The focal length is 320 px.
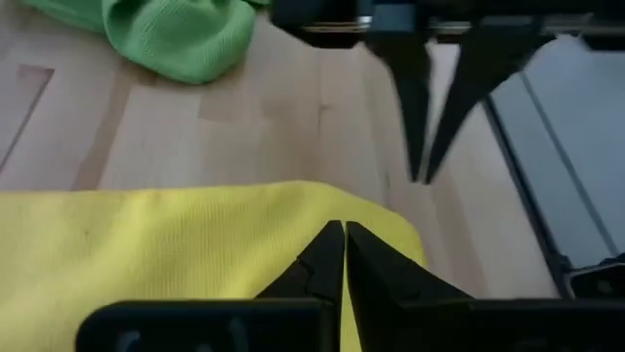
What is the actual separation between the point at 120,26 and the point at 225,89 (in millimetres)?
75

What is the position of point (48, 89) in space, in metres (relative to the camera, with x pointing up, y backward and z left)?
(0.053, -0.185, 0.158)

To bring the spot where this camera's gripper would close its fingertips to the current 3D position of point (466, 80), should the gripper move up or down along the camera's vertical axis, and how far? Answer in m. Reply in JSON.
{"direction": "up", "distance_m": 0.065}

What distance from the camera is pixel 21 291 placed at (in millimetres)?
136

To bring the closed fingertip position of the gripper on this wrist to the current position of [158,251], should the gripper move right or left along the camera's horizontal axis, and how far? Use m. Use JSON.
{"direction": "left", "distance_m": 0.091}

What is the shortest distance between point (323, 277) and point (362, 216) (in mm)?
145

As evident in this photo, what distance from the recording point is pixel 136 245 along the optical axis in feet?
0.524

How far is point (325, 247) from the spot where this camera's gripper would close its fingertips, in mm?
28

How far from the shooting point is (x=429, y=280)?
0.214 ft

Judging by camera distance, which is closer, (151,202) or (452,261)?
(151,202)

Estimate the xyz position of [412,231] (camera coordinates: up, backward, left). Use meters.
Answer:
(-0.035, -0.214, -0.066)

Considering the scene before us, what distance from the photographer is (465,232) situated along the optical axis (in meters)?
0.235

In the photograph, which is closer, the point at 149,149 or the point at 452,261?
the point at 149,149

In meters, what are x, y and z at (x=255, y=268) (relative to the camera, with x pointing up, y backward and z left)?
(-0.048, -0.172, 0.032)

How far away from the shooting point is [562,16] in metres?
0.129

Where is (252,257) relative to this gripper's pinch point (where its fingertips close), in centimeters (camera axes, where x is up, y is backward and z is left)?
(-2.4, -6.5, 4.5)

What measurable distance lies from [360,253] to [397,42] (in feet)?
0.372

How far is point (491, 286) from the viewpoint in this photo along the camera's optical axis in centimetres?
21.8

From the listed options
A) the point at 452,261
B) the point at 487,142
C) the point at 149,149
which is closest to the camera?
the point at 149,149

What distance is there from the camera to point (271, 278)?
171 mm

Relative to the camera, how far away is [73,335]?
0.135m

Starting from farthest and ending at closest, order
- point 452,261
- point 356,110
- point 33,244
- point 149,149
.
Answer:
point 356,110
point 452,261
point 149,149
point 33,244

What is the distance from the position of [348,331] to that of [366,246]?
110 millimetres

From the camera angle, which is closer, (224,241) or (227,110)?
(224,241)

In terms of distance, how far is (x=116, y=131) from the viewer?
0.186 meters

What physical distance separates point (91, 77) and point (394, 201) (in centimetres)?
21.6

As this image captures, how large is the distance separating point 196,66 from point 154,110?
0.043m
